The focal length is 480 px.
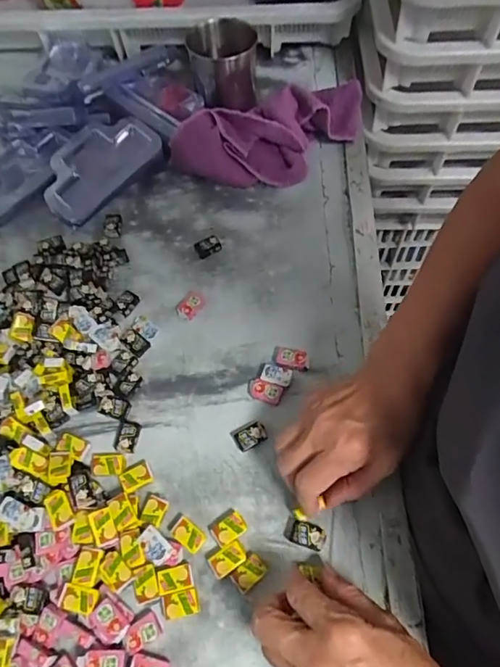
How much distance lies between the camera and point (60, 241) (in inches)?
20.07

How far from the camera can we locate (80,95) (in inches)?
23.32

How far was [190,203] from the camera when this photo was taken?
554mm

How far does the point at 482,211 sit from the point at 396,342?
0.406 ft

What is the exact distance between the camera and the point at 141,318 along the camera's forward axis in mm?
473

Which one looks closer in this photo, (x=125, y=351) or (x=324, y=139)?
(x=125, y=351)

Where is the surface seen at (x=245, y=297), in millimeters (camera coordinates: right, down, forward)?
(-5, -36, 488)

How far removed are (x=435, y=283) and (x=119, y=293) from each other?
305mm

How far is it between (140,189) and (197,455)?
0.32m

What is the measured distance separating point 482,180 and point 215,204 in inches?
10.97

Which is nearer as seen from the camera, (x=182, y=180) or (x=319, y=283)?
(x=319, y=283)

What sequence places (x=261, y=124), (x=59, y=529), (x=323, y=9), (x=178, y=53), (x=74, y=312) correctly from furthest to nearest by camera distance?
(x=178, y=53) → (x=323, y=9) → (x=261, y=124) → (x=74, y=312) → (x=59, y=529)

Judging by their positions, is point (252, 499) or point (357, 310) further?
point (357, 310)

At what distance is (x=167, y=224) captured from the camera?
534mm

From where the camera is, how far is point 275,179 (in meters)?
0.55

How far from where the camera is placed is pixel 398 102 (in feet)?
1.94

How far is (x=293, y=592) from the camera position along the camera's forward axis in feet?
1.04

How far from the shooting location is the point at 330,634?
282 mm

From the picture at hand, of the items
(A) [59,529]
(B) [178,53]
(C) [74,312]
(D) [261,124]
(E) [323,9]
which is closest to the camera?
(A) [59,529]

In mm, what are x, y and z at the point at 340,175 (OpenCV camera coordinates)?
(106, -183, 563)

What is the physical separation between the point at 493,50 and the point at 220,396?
48.1cm

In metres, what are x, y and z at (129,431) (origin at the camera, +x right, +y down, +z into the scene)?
(-0.104, 0.084, 0.418)

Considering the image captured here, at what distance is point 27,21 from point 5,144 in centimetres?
20.3
